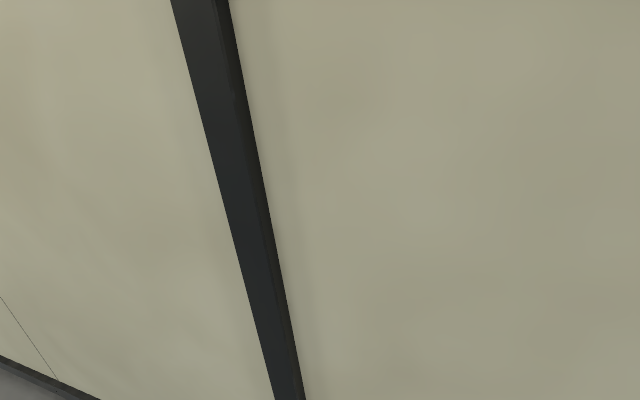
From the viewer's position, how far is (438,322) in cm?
46.6

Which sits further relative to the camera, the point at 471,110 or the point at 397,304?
the point at 397,304

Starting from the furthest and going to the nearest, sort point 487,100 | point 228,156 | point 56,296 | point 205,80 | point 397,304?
point 56,296 → point 397,304 → point 228,156 → point 205,80 → point 487,100

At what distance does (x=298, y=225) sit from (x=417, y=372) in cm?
30.5

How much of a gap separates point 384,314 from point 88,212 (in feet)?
1.996

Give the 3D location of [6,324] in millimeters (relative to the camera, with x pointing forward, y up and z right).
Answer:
(1205, -453, -1141)

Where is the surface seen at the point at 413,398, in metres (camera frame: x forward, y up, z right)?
(0.559, -0.335, 0.158)

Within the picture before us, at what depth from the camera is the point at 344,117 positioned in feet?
1.250

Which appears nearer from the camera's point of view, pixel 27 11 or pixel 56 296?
pixel 27 11

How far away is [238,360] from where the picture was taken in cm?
71.4

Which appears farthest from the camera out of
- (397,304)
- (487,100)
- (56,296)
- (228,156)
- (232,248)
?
(56,296)

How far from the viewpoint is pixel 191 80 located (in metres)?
0.403

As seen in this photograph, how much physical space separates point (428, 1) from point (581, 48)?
5.28 inches

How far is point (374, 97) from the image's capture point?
35.8cm

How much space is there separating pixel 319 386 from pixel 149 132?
1.811 ft

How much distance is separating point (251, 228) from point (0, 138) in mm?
597

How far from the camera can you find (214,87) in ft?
1.297

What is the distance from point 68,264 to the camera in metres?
0.806

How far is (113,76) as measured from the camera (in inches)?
18.97

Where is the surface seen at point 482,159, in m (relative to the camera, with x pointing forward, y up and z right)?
(0.346, 0.042, 0.170)

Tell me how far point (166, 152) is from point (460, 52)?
0.425 meters

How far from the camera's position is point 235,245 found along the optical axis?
1.671 ft

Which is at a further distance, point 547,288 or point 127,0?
point 127,0
